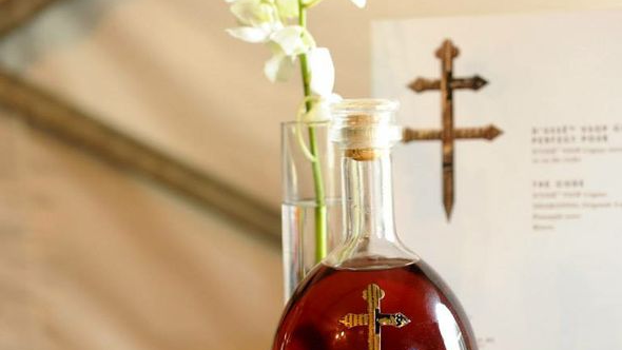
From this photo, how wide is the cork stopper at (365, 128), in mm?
40 mm wide.

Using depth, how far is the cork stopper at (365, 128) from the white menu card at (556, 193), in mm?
About 203 mm, straight-line.

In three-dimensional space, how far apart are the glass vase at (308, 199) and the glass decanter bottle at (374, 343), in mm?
165 mm or so.

